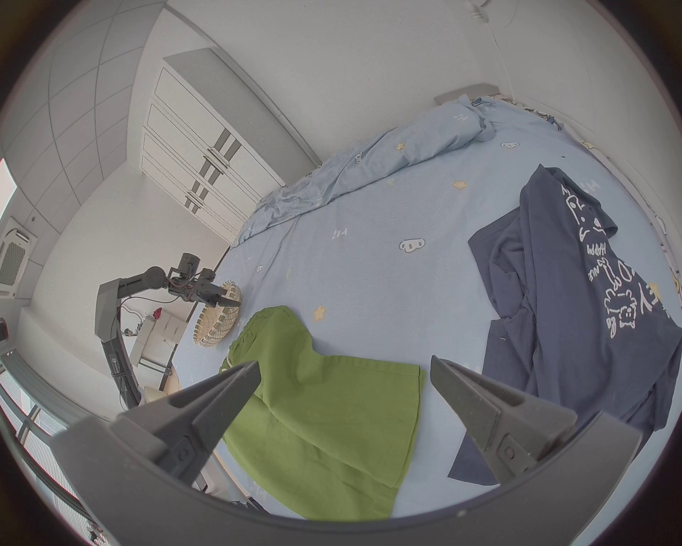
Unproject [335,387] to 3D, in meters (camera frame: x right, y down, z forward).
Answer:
(-0.006, 0.177, 0.259)

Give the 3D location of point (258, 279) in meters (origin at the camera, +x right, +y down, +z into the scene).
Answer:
(-0.312, 0.024, 0.665)

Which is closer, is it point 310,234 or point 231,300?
point 231,300

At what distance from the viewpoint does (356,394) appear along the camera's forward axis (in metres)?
0.236

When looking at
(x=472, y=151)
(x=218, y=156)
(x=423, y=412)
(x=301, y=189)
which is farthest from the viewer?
(x=218, y=156)

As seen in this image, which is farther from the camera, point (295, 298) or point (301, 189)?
point (301, 189)

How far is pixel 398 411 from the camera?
0.194m

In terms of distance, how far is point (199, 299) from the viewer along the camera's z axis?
42.2 centimetres

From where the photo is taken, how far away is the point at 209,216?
1909mm

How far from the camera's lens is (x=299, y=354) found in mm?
316

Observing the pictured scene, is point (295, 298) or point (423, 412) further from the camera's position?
point (295, 298)

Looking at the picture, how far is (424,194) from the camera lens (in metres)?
0.405

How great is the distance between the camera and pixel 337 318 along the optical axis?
0.349 metres

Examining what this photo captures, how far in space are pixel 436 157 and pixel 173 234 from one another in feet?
11.359

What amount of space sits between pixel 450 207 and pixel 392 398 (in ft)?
1.198

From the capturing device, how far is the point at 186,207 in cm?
183.6

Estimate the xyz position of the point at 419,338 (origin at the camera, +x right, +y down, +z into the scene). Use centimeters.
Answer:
(11.3, 9.2, 24.2)

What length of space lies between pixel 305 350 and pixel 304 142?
179.4cm

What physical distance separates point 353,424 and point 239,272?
2.856 feet

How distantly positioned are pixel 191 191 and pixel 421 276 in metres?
2.376

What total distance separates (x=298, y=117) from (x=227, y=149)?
66.1 cm

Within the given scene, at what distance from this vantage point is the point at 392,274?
333mm

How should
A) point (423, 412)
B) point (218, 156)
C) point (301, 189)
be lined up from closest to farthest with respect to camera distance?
1. point (423, 412)
2. point (301, 189)
3. point (218, 156)
